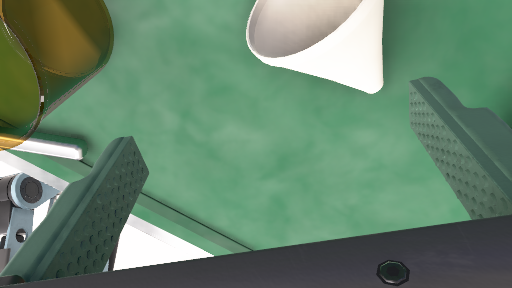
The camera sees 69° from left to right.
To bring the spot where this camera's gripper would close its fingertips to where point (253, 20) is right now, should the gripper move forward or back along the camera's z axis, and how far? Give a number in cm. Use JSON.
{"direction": "forward", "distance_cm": 8.3}

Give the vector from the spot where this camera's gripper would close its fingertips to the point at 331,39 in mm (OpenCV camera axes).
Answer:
(31, -45, 27)

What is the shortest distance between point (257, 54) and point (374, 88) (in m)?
0.094

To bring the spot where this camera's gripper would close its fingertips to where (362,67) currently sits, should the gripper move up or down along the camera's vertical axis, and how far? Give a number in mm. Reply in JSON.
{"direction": "up", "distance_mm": 40}

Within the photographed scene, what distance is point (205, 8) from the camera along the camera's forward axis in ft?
0.842

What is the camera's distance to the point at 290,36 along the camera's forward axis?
0.246 m

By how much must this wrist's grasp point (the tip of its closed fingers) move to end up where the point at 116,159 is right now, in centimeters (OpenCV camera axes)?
(-5.7, 1.1, -1.2)

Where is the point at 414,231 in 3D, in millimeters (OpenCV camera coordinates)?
(26, 15, 62)

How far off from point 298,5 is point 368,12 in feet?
0.253

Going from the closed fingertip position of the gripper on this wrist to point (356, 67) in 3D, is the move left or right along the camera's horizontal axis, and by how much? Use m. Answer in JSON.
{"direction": "right", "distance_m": 0.054}

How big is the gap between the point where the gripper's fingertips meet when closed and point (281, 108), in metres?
0.141

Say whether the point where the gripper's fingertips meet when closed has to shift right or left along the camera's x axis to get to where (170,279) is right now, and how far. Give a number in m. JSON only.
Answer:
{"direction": "left", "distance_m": 0.020}

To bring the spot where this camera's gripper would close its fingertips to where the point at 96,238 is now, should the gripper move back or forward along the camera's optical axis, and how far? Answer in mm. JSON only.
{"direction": "back", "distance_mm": 33}

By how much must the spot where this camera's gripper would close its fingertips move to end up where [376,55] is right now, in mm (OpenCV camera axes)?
(67, -47, 71)

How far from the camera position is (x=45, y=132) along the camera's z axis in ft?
1.062

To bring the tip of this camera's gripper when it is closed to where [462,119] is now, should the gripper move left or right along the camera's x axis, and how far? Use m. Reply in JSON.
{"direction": "right", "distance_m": 0.055}

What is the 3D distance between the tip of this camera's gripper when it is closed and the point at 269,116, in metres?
0.144

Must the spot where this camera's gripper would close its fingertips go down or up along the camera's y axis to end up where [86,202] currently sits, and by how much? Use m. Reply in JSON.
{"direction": "down", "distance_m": 0.024}

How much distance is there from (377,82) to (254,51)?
0.092 metres

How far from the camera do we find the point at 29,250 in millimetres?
103
